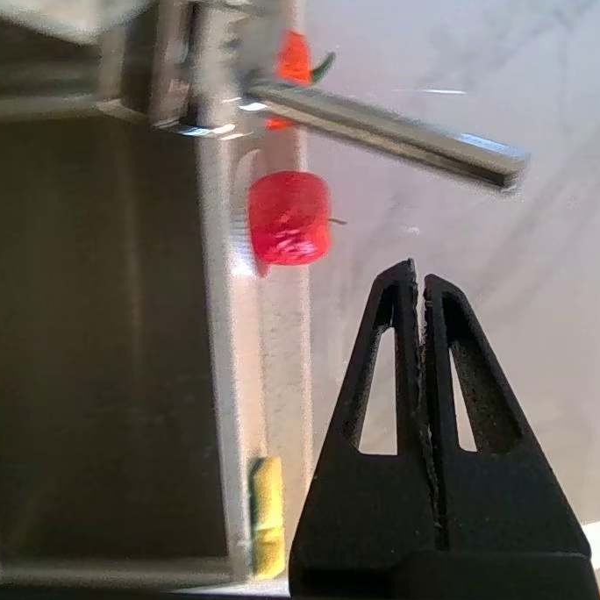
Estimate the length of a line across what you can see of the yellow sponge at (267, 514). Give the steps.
Actual span ≈ 10.4 cm
Edges: (266, 458), (269, 577)
Span in the image = √((269 - 266)² + (577 - 458)²) = 119 px
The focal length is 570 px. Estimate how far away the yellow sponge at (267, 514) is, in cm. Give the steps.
Depth = focal length × actual span / span in the image = 570 × 10.4 / 119 = 49.8 cm
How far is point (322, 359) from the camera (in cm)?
59.6
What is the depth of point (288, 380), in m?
0.583
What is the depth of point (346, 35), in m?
0.533
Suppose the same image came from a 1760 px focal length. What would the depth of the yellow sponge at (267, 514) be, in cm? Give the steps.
Depth = focal length × actual span / span in the image = 1760 × 10.4 / 119 = 153.8 cm
